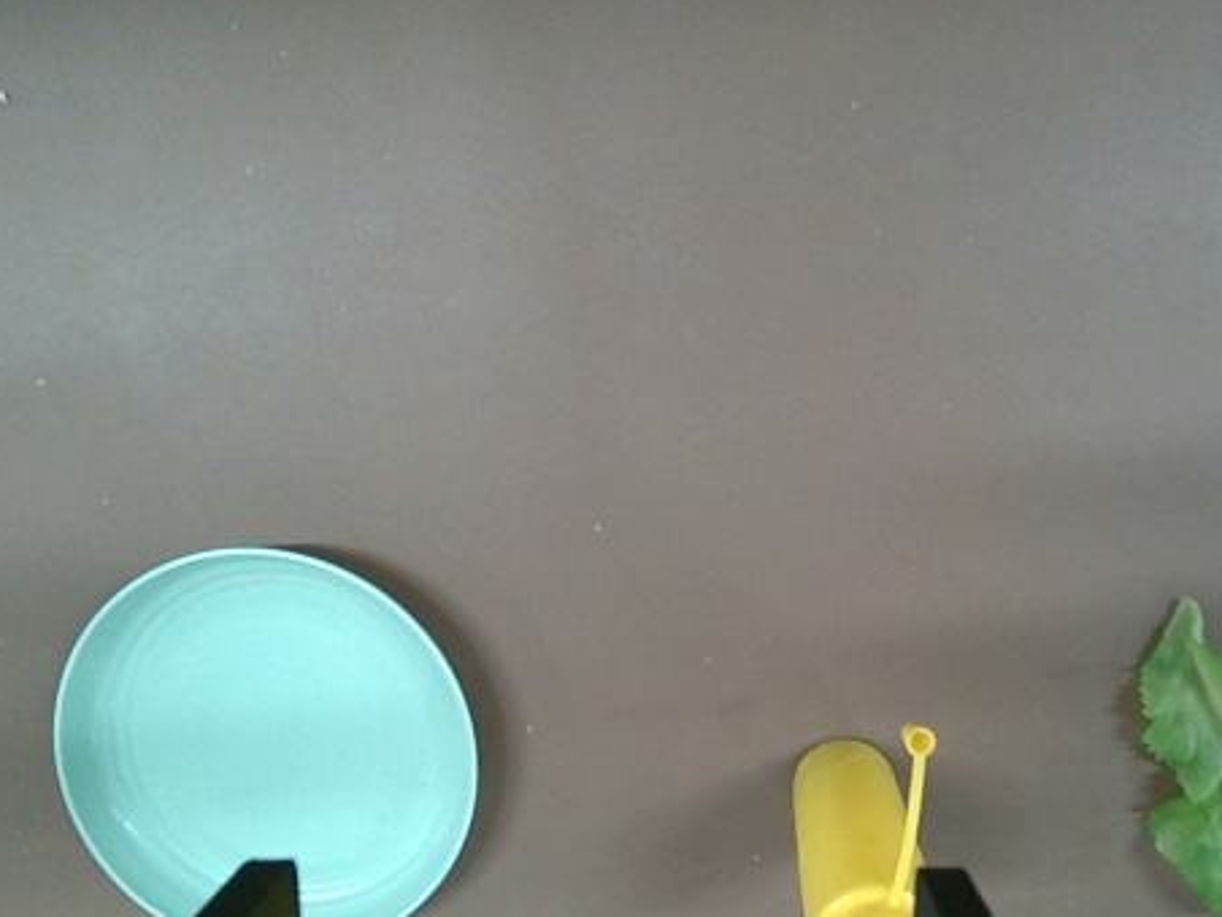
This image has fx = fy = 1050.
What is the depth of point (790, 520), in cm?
47.1
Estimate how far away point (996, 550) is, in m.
0.468
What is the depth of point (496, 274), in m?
0.459
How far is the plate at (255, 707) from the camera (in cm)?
48.4
